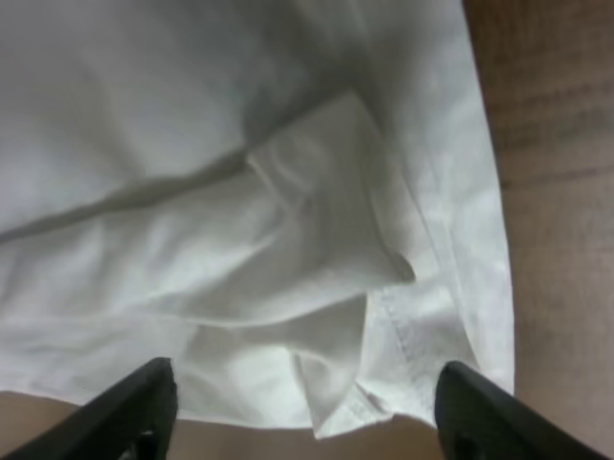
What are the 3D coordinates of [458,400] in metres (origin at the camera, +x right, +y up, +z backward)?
(0.030, -0.034, -0.083)

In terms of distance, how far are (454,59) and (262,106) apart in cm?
4.3

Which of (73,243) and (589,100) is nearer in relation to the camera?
(589,100)

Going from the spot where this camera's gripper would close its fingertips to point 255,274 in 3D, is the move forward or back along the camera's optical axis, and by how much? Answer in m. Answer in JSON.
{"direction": "forward", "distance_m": 0.020}

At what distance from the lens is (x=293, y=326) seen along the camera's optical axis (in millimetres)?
123

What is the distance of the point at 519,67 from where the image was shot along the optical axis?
0.264 feet

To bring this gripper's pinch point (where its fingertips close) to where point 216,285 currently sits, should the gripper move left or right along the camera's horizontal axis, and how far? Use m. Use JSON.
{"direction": "left", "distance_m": 0.026}

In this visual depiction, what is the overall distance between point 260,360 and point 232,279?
39 millimetres

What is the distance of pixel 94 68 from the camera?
0.337 feet

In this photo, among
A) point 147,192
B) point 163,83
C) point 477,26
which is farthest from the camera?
point 147,192

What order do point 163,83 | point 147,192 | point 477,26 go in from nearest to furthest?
point 477,26 < point 163,83 < point 147,192

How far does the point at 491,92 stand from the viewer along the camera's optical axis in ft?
0.28

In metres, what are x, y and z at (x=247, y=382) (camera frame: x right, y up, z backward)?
(-0.022, -0.057, -0.155)

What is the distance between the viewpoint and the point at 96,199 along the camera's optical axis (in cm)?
12.8

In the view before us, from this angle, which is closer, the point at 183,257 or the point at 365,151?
the point at 365,151

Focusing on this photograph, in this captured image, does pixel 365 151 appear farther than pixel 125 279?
No

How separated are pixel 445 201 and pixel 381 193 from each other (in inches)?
0.61

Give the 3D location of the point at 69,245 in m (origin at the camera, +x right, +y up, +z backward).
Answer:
(-0.079, -0.005, -0.138)

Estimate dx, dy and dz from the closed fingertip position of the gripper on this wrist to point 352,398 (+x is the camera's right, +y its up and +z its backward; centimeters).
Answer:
(1.6, -2.2, -4.4)

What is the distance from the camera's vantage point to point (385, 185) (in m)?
0.10

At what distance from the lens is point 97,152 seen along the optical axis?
117mm

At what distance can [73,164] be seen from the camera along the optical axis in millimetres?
122

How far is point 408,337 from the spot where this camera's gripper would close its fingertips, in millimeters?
41

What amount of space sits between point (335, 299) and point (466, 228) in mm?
37

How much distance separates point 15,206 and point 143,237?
53 millimetres

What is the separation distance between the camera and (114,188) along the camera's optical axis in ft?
0.40

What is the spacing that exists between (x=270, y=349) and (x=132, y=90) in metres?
0.09
